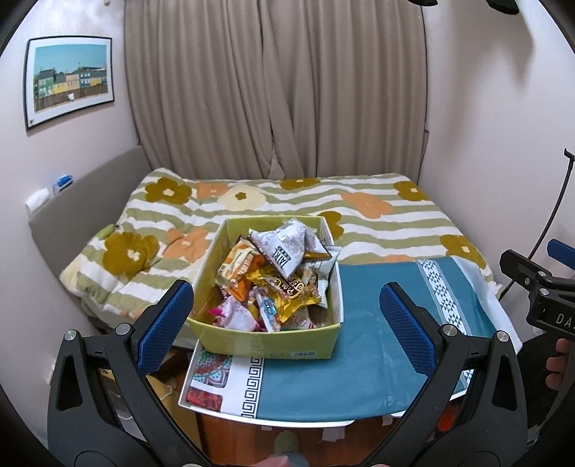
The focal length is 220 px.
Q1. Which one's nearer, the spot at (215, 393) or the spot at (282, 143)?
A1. the spot at (215, 393)

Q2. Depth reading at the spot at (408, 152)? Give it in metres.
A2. around 1.39m

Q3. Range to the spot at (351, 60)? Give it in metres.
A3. around 1.04m

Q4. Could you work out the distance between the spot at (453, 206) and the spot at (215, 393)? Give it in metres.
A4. around 1.47m

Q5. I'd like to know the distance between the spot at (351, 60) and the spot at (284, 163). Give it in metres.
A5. around 0.82m

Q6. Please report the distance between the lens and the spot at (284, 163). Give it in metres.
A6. around 1.43m

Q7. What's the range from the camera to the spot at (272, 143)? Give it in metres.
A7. around 1.37m

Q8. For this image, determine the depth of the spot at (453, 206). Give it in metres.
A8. around 1.09m

